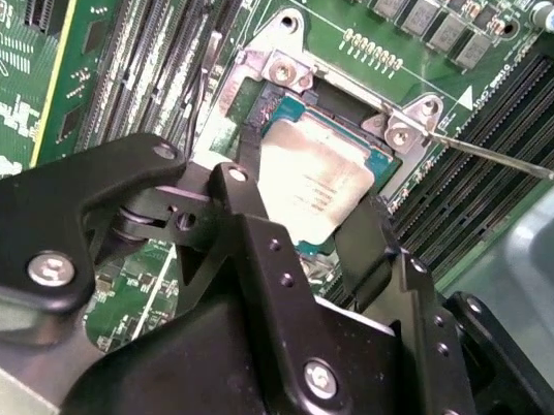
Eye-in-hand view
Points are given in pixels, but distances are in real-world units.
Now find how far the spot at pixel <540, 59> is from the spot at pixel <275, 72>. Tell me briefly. Somewhere around 8.4 cm.
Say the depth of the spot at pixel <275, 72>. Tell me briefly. Roughly 13.2 cm.
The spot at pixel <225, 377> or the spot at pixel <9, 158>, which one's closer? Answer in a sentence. The spot at pixel <225, 377> is closer.
